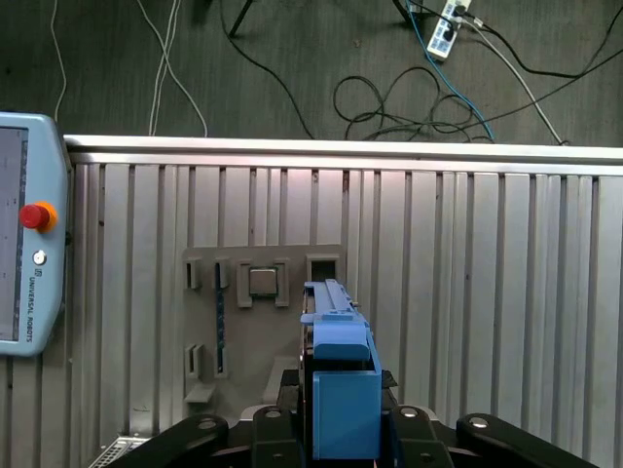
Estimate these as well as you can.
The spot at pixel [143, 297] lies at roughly 504 mm from the camera.
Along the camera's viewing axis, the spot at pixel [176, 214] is 505 mm out.
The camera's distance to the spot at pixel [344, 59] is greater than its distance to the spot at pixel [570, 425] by 847 mm.
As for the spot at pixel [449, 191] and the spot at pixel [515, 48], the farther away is the spot at pixel [515, 48].
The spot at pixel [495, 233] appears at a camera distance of 495 mm.
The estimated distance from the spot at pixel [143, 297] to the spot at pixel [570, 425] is 579 mm.
